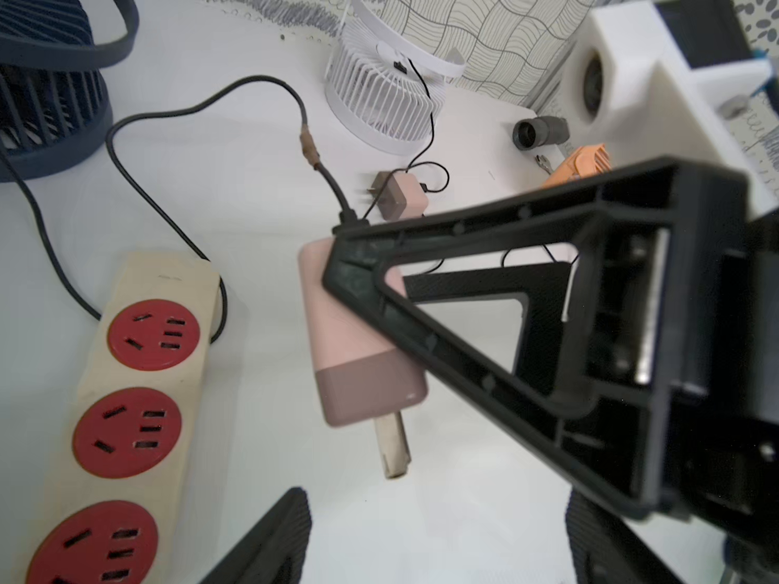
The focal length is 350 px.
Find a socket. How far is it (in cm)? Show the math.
Location: (126, 435)
Edges: (108, 395), (145, 470)
Apparent span = √((145 - 108)² + (470 - 395)²) = 84 px
True span ≈ 3.5 cm
Depth = focal length × true span / apparent span = 350 × 3.5 / 84 = 14.6 cm
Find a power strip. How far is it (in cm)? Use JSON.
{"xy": [91, 565], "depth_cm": 13.1}
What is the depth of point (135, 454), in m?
0.15
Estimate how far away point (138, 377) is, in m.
0.16
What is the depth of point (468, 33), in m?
0.54
